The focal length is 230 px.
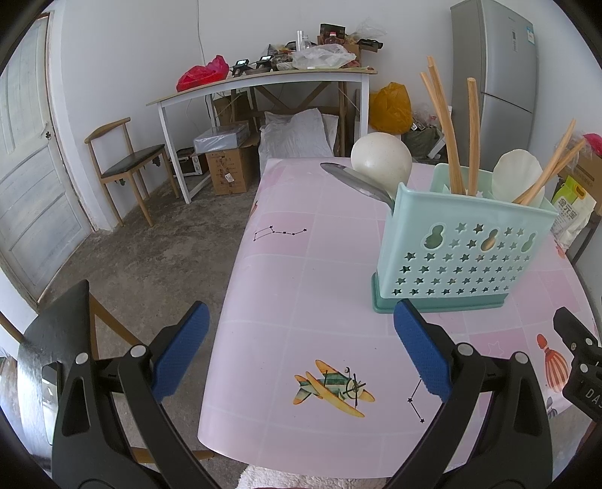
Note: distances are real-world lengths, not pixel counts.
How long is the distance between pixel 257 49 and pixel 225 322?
238.0 cm

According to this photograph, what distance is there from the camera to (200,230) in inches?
45.92

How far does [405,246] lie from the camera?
17.0 centimetres

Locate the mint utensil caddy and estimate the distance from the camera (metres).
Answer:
(462, 245), 0.160 metres

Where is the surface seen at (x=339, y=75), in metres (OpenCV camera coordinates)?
(0.151, -0.663, 0.757)

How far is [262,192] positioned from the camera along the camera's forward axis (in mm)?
456

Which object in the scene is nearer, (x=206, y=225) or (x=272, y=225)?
(x=272, y=225)

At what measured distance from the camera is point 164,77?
4.518 ft

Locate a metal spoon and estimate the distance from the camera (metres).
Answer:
(358,180), 0.165 metres

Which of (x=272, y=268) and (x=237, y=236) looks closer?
(x=272, y=268)

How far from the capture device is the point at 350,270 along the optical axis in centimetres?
27.7

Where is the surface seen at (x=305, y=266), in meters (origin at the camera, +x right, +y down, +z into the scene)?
(0.004, 0.033, 0.286)

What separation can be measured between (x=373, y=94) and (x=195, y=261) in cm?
163.0

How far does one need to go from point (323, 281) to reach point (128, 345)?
880mm

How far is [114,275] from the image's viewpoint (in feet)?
3.018

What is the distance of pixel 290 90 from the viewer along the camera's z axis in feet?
5.875

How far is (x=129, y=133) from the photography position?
4.038 feet

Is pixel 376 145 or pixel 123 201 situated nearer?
pixel 376 145

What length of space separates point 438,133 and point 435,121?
0.118 m
